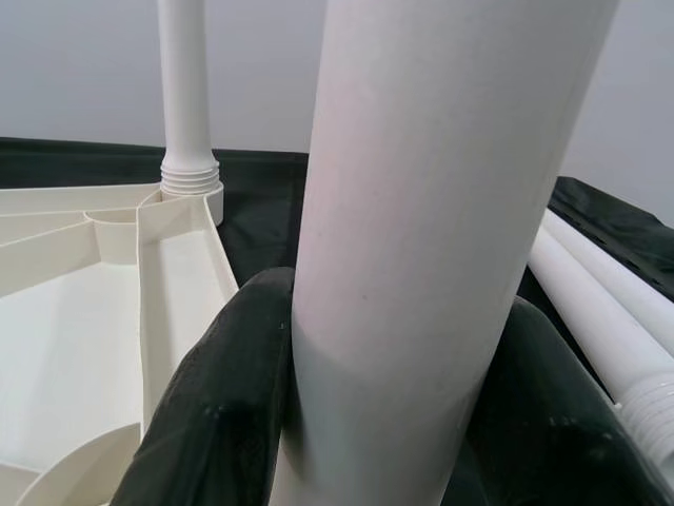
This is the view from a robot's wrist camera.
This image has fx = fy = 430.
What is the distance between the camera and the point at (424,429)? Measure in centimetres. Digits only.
6.3
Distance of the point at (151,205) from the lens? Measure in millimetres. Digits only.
366
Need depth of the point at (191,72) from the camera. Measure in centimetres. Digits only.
34.3
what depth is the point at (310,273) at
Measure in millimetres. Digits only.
62
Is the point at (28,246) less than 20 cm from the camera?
No.
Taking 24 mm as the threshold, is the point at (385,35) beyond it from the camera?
Yes.
